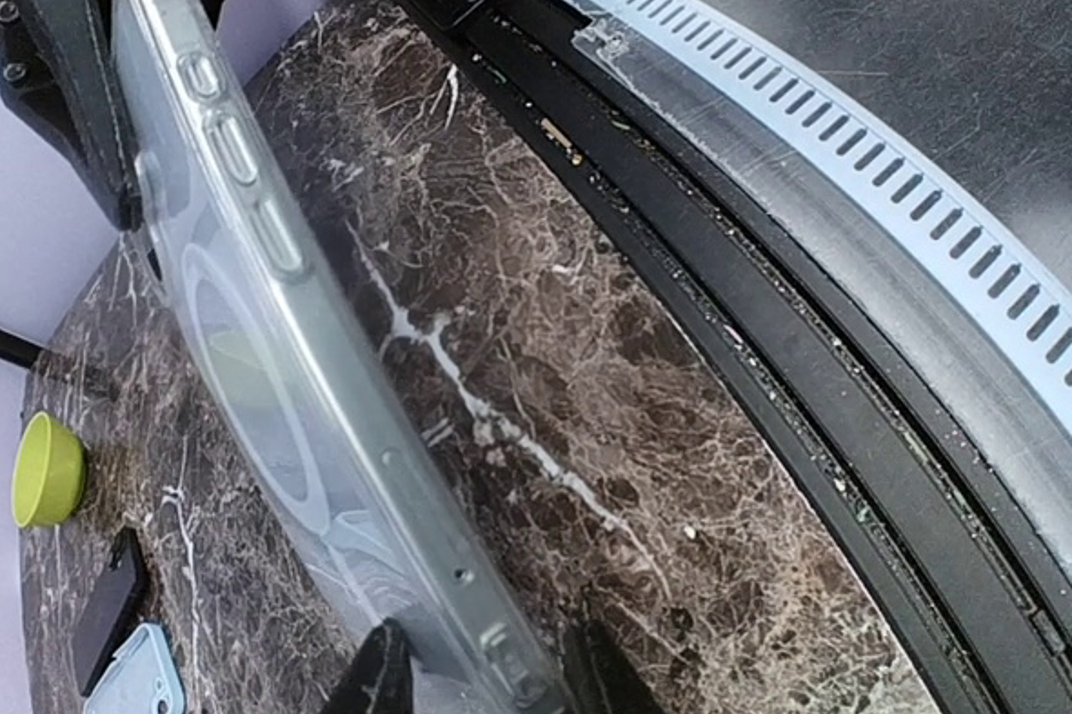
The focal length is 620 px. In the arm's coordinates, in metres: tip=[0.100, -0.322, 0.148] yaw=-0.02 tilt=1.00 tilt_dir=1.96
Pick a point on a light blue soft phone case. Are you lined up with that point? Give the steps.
Light blue soft phone case: pixel (133, 707)
Going straight down, the gripper lands at: (692, 615)
Error right in the picture ≈ -0.384 m
Error up in the picture ≈ -0.088 m
Picture right, in the arm's axes = (cos(yaw), sin(yaw)) = (cos(-0.02), sin(-0.02)) = (1.000, -0.020)
Picture up, in the arm's axes = (-sin(yaw), cos(yaw)) = (0.020, 1.000)
Move = error right · picture right + error up · picture up = -0.384 · (1.000, -0.020) + (-0.088) · (0.020, 1.000) = (-0.386, -0.080) m
Target = tip + move = (0.100, -0.322) + (-0.386, -0.080) = (-0.286, -0.402) m
Distance to move = √((-0.386)² + (-0.080)²) = 0.394 m
Lined up (within 0.02 m)? 0.394 ≥ 0.02, so no
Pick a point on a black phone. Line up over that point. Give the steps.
Black phone: pixel (120, 587)
Going straight down, the gripper lands at: (692, 615)
Error right in the picture ≈ -0.392 m
Error up in the picture ≈ 0.002 m
Picture right, in the arm's axes = (cos(yaw), sin(yaw)) = (cos(-0.02), sin(-0.02)) = (1.000, -0.020)
Picture up, in the arm's axes = (-sin(yaw), cos(yaw)) = (0.020, 1.000)
Move = error right · picture right + error up · picture up = -0.392 · (1.000, -0.020) + 0.002 · (0.020, 1.000) = (-0.392, 0.010) m
Target = tip + move = (0.100, -0.322) + (-0.392, 0.010) = (-0.292, -0.312) m
Distance to move = √((-0.392)² + 0.010²) = 0.392 m
Already lined up (within 0.02 m)? 0.392 ≥ 0.02, so no
